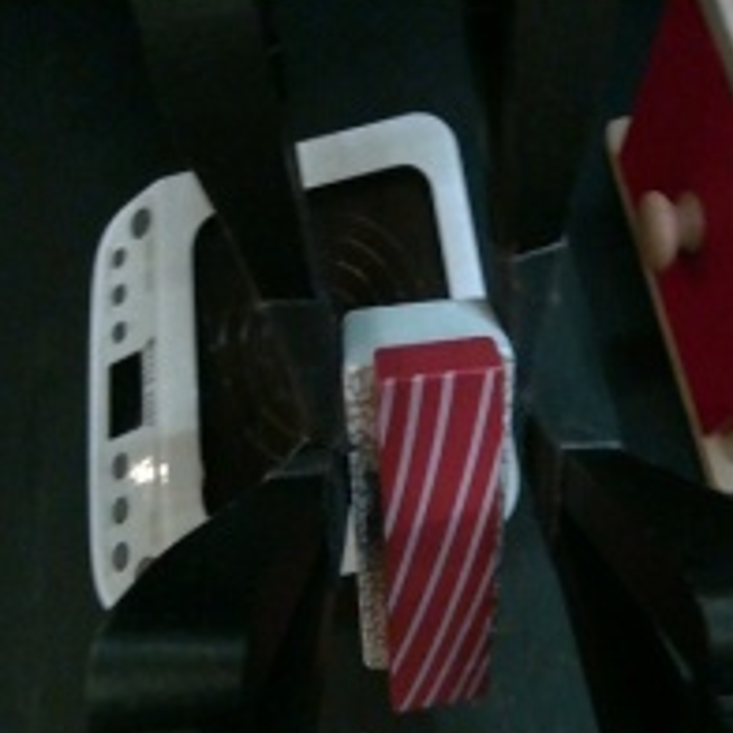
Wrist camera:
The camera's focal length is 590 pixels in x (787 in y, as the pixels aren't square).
The range offset of the spot at pixel 91,1 beyond the spot at pixel 615,233 is 10.8 cm.
Measured from the camera, the spot at pixel 574,727 sits behind the spot at pixel 267,503 by 11.4 cm.
The image puts the spot at pixel 450,237 at a depth of 27.9 cm.
From the spot at pixel 615,233 to the spot at pixel 43,458 it is 28.4 cm.
The depth of the spot at pixel 660,581 is 7.7 cm.
From where the picture was taken, the spot at pixel 43,458 is about 28.5 cm away.
Between the spot at pixel 574,727 and the spot at pixel 267,503, the distance is 17.1 cm.
